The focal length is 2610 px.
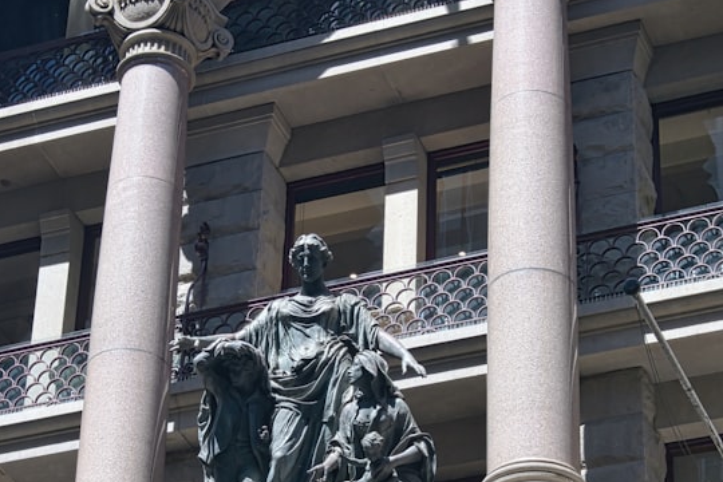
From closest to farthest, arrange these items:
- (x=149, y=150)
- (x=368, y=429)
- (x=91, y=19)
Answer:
1. (x=368, y=429)
2. (x=149, y=150)
3. (x=91, y=19)

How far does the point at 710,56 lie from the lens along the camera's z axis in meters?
27.5

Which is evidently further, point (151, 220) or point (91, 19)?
point (91, 19)

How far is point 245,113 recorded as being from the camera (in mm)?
28674

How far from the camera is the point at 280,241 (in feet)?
92.7

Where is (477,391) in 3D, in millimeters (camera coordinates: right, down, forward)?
(1128, 1468, 25443)

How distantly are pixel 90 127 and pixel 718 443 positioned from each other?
1054 centimetres

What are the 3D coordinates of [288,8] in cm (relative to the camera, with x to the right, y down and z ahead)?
(-81, -259, 2909)

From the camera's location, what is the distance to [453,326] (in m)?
25.8

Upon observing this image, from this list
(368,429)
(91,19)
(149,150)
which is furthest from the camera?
(91,19)

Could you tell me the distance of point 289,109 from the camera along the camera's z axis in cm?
2873

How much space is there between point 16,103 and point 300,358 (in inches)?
318

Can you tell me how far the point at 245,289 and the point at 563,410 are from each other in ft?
19.6

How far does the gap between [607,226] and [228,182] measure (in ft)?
14.8

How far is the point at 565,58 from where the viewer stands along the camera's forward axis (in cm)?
2521

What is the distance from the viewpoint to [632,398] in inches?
980

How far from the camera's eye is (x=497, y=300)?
2319 centimetres

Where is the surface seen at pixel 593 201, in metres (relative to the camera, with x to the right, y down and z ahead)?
(2.35, -0.40, 26.47)

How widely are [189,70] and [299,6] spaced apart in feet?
8.38

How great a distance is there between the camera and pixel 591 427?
2481 cm

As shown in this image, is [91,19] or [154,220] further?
[91,19]

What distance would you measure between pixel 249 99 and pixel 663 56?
14.8ft
